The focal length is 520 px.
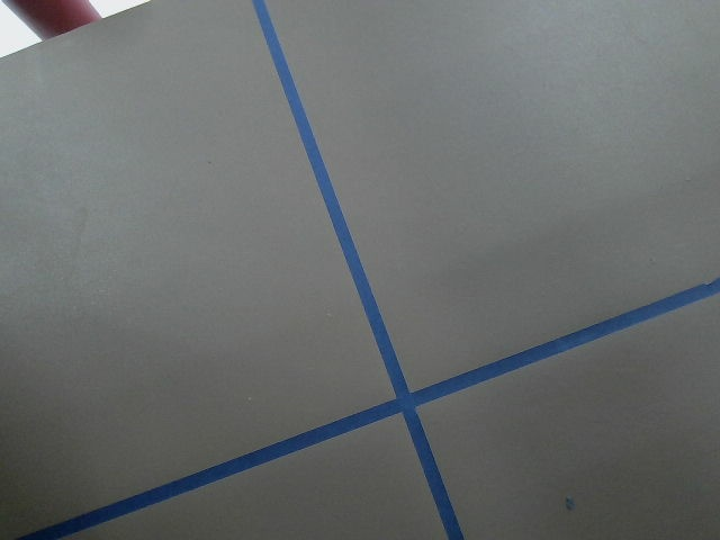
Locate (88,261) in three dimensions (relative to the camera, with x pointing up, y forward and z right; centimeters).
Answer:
(0.9, 41.4, -21.6)

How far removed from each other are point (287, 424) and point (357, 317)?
0.301 feet

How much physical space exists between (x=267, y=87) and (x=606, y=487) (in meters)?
0.396

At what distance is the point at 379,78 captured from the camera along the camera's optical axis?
0.431m

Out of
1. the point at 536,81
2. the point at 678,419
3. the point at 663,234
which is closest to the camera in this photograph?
the point at 678,419

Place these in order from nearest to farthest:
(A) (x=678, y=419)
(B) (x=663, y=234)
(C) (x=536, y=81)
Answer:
(A) (x=678, y=419)
(B) (x=663, y=234)
(C) (x=536, y=81)

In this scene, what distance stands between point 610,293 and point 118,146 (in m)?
0.404

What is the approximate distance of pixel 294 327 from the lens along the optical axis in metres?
0.391

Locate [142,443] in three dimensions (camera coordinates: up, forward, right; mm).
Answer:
(-124, 380, -159)

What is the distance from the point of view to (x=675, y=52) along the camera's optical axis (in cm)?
41.7

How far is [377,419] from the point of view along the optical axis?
37.2cm

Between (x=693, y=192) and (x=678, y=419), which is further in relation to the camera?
(x=693, y=192)

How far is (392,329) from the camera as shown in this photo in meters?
0.385

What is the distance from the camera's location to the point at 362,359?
1.254ft

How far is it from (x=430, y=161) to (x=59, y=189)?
30.4 centimetres

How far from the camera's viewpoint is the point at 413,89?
42.6 cm

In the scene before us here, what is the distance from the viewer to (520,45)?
428mm

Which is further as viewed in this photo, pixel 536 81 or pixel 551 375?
pixel 536 81

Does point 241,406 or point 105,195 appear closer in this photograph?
point 241,406

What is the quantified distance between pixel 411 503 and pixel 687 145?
337 millimetres

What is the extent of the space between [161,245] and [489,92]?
0.289 meters

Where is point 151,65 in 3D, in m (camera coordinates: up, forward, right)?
(0.178, 0.449, -0.180)

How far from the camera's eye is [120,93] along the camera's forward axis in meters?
0.445
